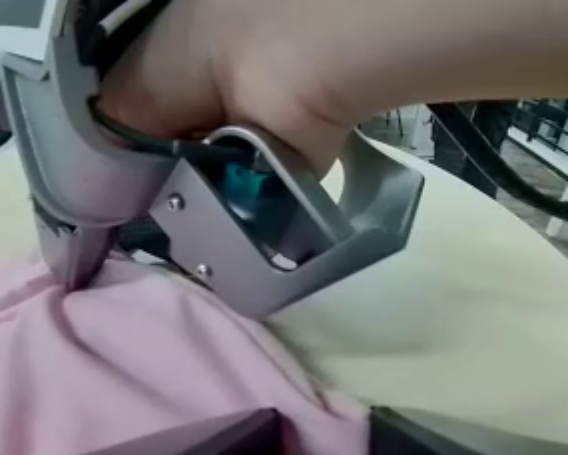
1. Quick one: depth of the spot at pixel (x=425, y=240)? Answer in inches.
I'd estimate 7.8 in.
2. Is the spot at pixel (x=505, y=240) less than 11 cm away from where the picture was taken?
No
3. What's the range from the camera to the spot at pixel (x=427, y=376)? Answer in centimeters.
Its depth is about 11.6 cm.
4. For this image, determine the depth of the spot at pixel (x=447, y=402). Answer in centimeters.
It's about 10.5 cm away.
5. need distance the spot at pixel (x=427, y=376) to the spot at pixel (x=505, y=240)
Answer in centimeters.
About 14.5 cm apart.
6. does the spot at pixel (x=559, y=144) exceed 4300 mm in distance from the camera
No
